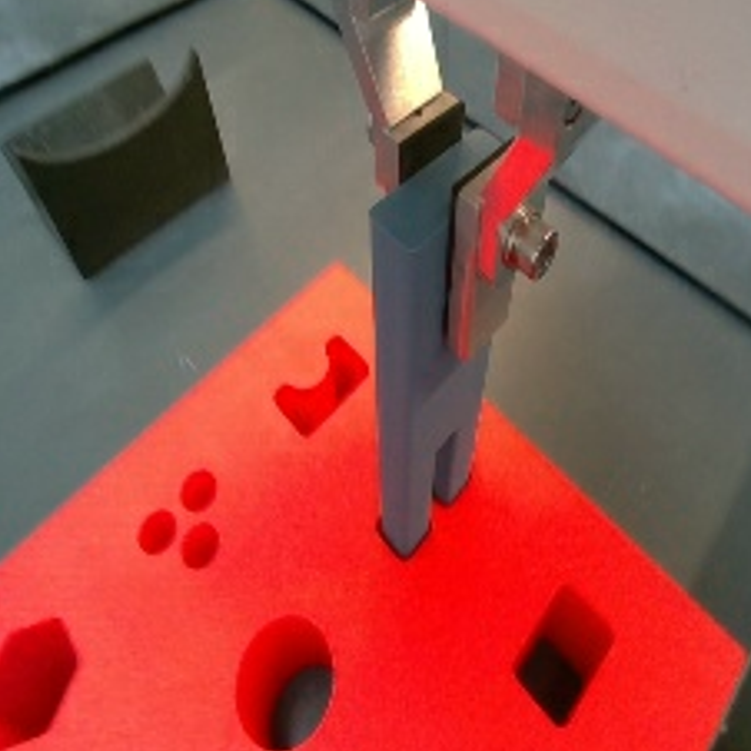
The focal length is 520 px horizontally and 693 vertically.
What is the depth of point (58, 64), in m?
0.484
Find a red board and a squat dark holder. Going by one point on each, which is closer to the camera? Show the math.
Red board: at (151, 629), depth ≈ 19.6 cm
Squat dark holder: at (111, 167), depth ≈ 33.8 cm
Comparison: 19.6 < 33.8
Answer: red board
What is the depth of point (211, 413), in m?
0.240
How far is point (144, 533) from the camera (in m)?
0.216
